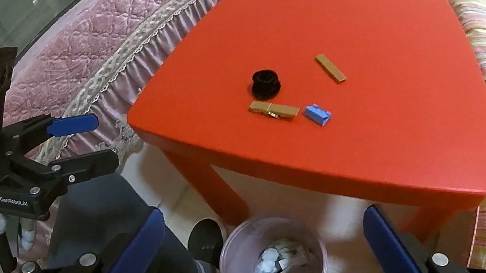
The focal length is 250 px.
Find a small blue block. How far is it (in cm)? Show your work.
Position in the image: (313, 111)
Edges: (306, 107), (328, 120)
Size in pixels = sqrt((328 - 306)**2 + (120 - 107)**2) = 26 px
Physical size ~ 2.7 cm
Distance = focal length * physical size / size in pixels = 250 * 2.7 / 26 = 26.0 cm
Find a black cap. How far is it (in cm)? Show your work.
Position in the image: (265, 88)
Edges: (252, 85), (280, 85)
Size in pixels = 280 - 252 = 28 px
Physical size ~ 3.3 cm
Distance = focal length * physical size / size in pixels = 250 * 3.3 / 28 = 29.5 cm
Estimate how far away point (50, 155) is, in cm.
34.0
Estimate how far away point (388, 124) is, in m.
0.232
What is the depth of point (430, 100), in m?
0.234
